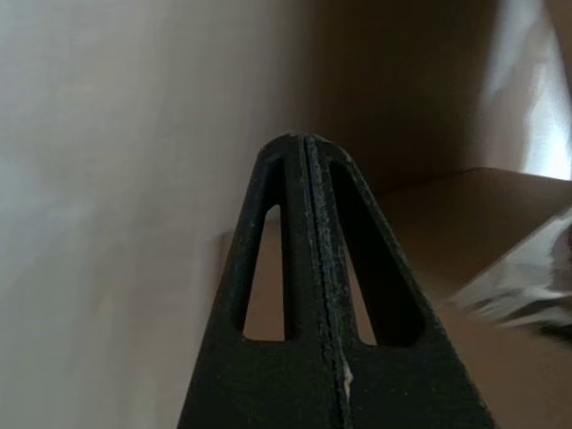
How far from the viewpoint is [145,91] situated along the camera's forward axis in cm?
16.6

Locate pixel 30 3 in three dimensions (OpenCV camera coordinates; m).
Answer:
(-0.056, -0.046, 0.130)

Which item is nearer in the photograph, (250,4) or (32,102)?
(32,102)

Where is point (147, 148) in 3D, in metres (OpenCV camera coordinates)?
(-0.039, -0.019, 0.172)

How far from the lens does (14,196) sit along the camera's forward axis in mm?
138

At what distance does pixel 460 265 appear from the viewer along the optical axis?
0.20 meters

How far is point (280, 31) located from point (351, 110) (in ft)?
0.19

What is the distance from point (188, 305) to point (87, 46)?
91 mm

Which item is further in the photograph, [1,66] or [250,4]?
[250,4]

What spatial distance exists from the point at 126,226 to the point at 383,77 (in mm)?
146

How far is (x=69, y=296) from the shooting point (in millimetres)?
160

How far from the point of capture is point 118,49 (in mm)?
154

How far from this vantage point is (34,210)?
0.14 meters

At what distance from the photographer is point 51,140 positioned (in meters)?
0.14

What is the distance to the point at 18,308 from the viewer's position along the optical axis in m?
0.15

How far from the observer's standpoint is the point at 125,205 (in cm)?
16.9

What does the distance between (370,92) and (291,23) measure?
6.3 cm

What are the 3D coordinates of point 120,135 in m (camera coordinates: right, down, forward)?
(-0.044, -0.021, 0.162)

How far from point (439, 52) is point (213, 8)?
0.513ft

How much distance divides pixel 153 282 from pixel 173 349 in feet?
0.09

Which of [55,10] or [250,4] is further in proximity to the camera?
[250,4]
